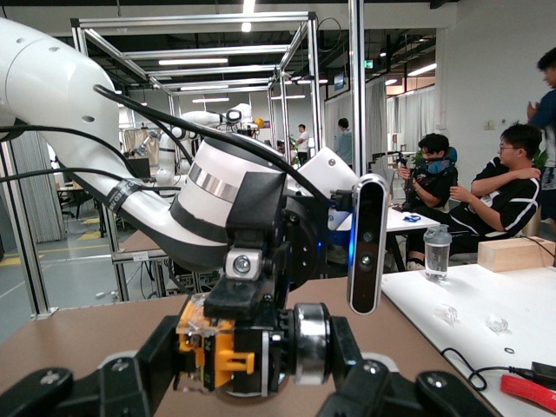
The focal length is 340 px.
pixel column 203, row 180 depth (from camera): 0.282m
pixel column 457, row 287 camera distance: 1.152m
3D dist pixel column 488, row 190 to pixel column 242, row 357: 2.723m
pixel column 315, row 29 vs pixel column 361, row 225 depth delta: 1.479m
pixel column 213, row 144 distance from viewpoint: 0.275m
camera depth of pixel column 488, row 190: 2.387m
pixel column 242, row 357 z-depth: 0.127m
